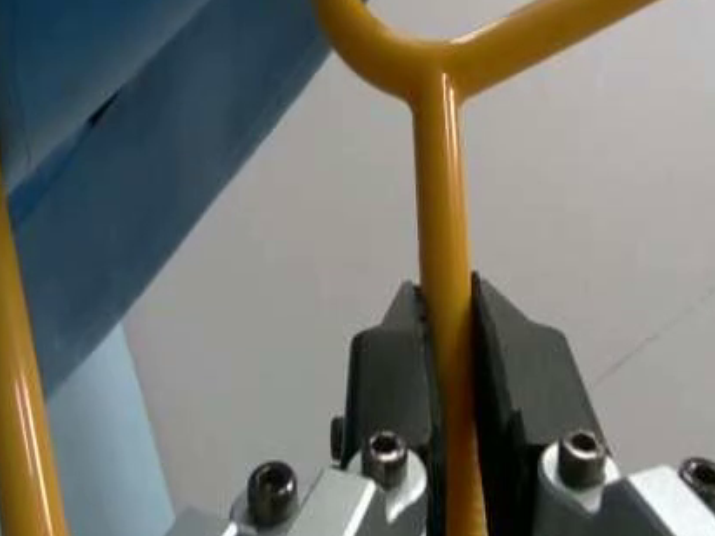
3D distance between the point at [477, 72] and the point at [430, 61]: 0.5 in.
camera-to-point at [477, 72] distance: 5.5 in.
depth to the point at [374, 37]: 5.6 in.
